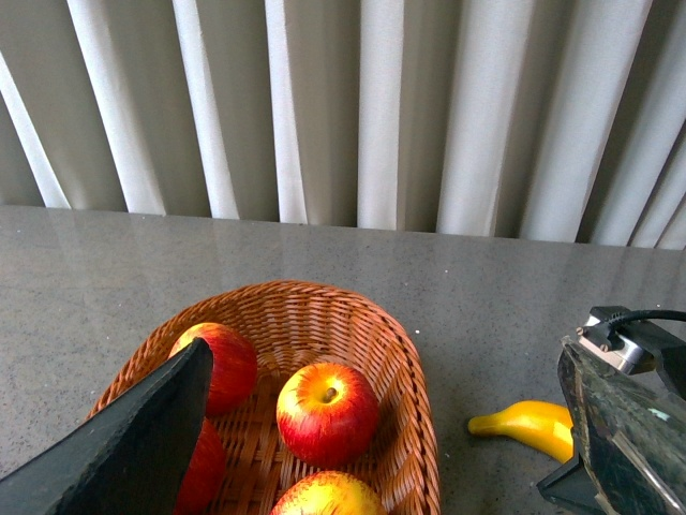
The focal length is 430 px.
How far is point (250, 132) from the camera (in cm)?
66.6
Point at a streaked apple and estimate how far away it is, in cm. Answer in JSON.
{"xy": [329, 493], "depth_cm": 22.8}
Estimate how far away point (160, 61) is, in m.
0.633
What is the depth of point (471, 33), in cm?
52.9
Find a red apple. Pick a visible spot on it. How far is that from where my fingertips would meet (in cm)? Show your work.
Where the fingertips would meet: pixel (380, 354), depth ≈ 10.2 cm
Red apple: pixel (327, 405), depth ≈ 29.0 cm
Forward = object depth − fingertip depth = 29.0 − 10.2 = 18.8 cm
Right of the fingertips ≈ -1.9 cm
Down from the fingertips ≈ 7.4 cm
Distance = √(forward² + right² + down²) = √(18.8² + (-1.9)² + 7.4²) = 20.3 cm
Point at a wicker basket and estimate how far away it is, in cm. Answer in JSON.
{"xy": [298, 324], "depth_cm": 43.5}
